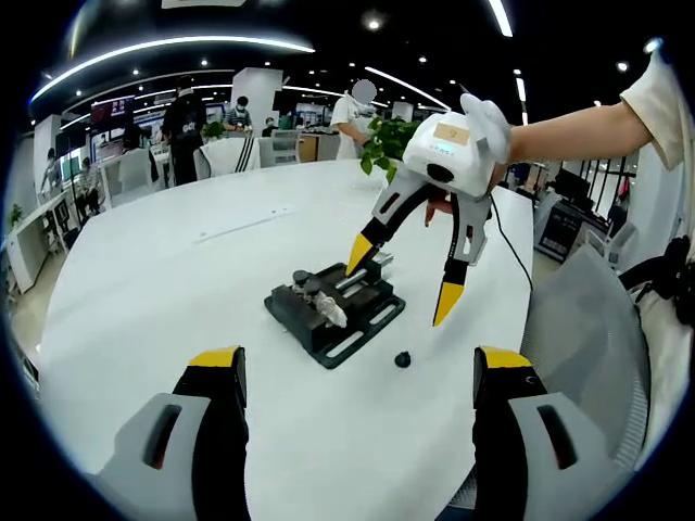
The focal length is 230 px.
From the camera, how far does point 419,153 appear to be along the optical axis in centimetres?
15.2

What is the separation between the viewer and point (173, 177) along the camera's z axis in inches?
64.22

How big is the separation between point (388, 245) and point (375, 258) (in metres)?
0.120

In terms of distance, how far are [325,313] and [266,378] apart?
97 mm

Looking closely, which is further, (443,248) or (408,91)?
(408,91)

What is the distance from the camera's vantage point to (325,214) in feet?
1.932

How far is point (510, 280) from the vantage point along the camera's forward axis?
0.407 meters

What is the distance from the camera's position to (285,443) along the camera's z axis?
0.143m

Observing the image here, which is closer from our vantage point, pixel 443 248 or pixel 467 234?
pixel 467 234

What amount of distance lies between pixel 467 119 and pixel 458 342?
0.259m

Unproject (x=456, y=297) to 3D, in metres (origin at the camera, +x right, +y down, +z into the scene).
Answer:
(0.094, 0.042, 0.198)

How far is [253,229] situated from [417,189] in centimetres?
39.1

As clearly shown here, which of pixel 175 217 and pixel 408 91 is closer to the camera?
pixel 175 217

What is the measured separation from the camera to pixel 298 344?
0.245 metres

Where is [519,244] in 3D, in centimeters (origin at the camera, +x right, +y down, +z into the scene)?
(50.0, -2.5, 57.7)

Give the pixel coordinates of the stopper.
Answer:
[402,360]

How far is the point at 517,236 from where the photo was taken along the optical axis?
2.091 feet

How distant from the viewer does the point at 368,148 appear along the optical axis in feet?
2.533
